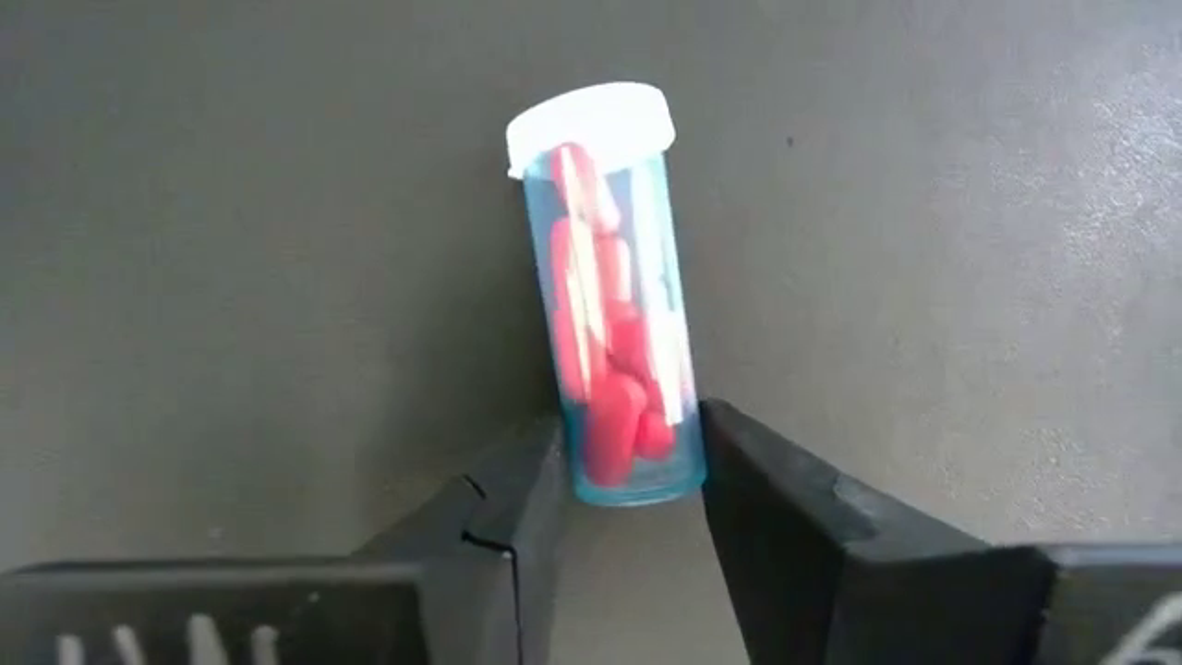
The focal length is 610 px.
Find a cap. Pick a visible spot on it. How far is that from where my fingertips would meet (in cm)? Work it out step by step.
Where the fingertips would meet: pixel (645, 436), depth ≈ 10.9 cm
Cap: pixel (610, 117), depth ≈ 9.6 cm
Forward = object depth − fingertip depth = 9.6 − 10.9 = -1.3 cm
Right of the fingertips ≈ -0.7 cm
Down from the fingertips ≈ -5.3 cm
Total distance = √(forward² + right² + down²) = √((-1.3)² + (-0.7)² + (-5.3)²) = 5.5 cm
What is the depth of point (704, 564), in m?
0.112
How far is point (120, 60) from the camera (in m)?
0.100
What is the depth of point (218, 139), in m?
0.102
